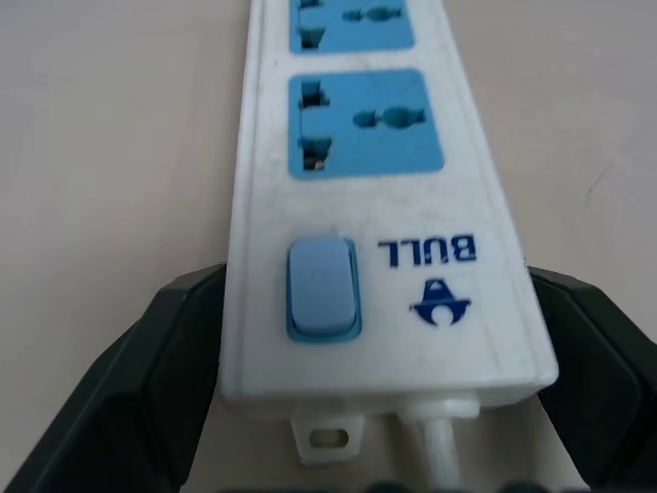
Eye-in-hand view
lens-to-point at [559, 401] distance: 0.077 m.
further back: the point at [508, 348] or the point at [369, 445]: The point at [369, 445].
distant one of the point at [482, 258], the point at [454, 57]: The point at [454, 57].
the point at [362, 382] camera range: 0.066 m.
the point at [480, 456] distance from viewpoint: 0.085 m.
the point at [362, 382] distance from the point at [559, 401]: 0.041 m.
